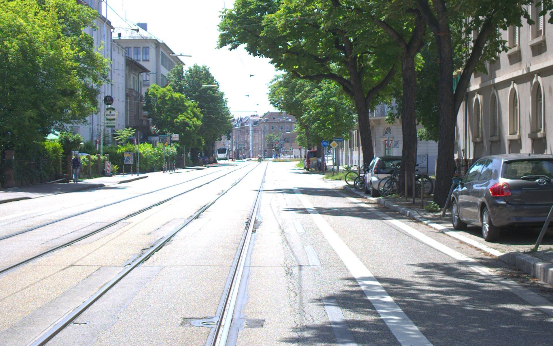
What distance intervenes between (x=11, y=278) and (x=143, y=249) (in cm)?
369

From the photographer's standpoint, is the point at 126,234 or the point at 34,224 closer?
the point at 126,234

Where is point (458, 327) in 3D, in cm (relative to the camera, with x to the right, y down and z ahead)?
(165, 140, 884)

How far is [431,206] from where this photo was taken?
993 inches

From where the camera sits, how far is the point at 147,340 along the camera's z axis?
802cm

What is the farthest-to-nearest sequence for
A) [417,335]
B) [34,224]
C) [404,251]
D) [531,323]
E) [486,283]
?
[34,224] > [404,251] > [486,283] > [531,323] > [417,335]

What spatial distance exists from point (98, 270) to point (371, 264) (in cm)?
365

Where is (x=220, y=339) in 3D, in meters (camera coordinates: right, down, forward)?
(-0.44, 1.39, 8.09)

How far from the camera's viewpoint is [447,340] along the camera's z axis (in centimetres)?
816

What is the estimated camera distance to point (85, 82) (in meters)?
47.3

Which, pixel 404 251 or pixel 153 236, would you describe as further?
pixel 153 236

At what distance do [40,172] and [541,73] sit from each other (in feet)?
84.5

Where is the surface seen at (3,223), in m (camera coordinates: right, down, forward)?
(-5.86, 1.16, 21.35)

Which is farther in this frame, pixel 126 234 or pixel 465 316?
pixel 126 234

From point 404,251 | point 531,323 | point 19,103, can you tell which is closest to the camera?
point 531,323

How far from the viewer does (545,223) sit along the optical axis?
59.0 feet

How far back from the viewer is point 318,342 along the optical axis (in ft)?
26.4

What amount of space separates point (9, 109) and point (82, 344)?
37.8 meters

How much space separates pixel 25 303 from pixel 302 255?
17.7ft

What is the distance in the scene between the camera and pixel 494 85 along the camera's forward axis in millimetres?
39227

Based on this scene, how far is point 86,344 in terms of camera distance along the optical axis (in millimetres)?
7918

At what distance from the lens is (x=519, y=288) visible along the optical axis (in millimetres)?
11414

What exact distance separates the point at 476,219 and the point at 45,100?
33.8 m
